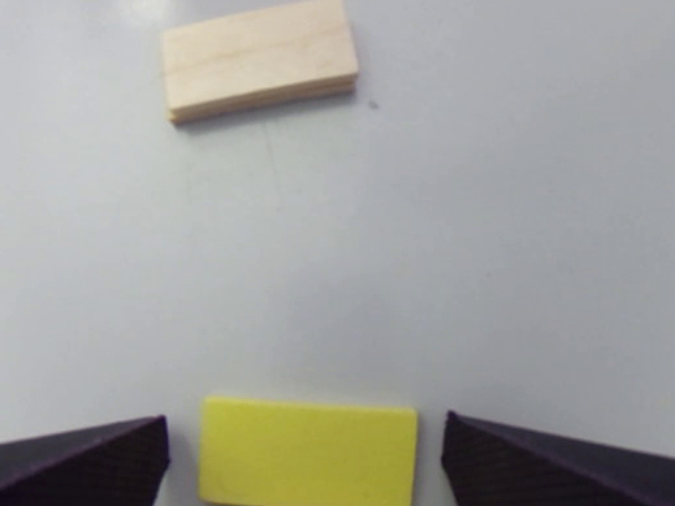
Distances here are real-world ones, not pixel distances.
I want to know how far the spot at pixel [535, 77] is from the spot at pixel [605, 411].
=> 7.5 centimeters
I want to know how far the yellow brick @ [310, 457] is from the spot at pixel [381, 349].
=> 2.6 centimeters
I want to know how far the spot at pixel [38, 375] is from the spot at pixel [186, 260].
=> 4.2 centimeters
I want to know how far the spot at pixel [360, 298] is from the spot at pixel [242, 50].
=> 5.6 centimeters
What's the distance from my viewpoint to the spot at pixel [360, 298]?
=> 11.8 centimeters
Work out how far the yellow brick @ [310, 457] is from the camera's viewpoint.
=> 11.4 centimeters
Estimate depth: the spot at pixel [38, 375].
=> 11.6 centimeters
I want to know how far the spot at pixel [605, 411] is from the camera.
=> 11.5 centimeters
